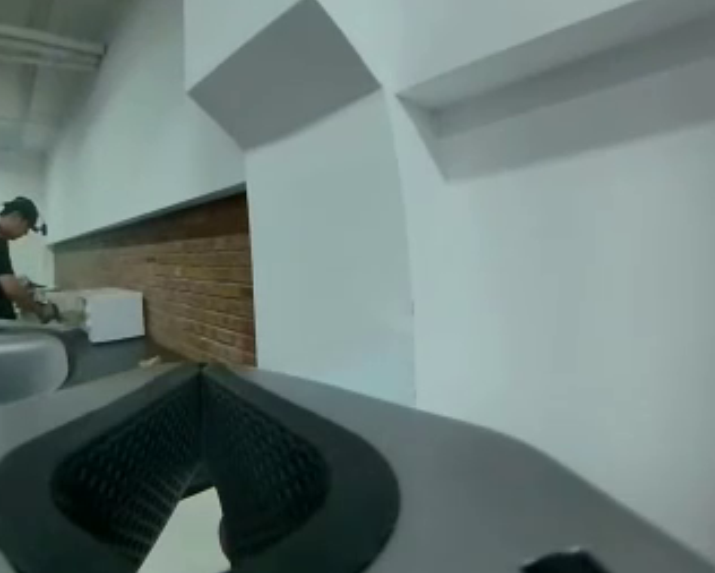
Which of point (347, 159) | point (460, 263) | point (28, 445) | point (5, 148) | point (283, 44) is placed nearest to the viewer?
point (28, 445)

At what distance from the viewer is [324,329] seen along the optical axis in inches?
27.67

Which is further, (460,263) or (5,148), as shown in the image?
(5,148)

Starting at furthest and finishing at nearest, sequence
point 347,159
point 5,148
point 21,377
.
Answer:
1. point 5,148
2. point 347,159
3. point 21,377

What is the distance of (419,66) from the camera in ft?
1.739

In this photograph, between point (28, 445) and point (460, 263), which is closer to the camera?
point (28, 445)

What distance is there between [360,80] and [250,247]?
71.7 centimetres

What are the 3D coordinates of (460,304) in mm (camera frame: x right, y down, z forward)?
(201, 38, 726)

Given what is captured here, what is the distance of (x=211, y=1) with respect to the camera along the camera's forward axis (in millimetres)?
543

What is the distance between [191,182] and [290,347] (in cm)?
70.3

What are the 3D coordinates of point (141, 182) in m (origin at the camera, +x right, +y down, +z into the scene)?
(-0.972, -0.456, 1.300)

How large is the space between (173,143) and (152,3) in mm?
927

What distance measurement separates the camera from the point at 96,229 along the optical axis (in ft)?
6.266

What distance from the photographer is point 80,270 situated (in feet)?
9.059

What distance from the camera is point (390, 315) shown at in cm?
61.5

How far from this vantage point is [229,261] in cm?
118.7

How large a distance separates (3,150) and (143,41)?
14.915ft

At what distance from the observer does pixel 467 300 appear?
2.384 ft

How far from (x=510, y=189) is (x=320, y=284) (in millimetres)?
396

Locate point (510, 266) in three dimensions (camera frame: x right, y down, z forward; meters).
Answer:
(0.281, -0.028, 0.670)

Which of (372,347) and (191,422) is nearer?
(191,422)

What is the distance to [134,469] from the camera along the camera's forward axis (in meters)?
0.073

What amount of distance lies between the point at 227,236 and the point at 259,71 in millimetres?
733
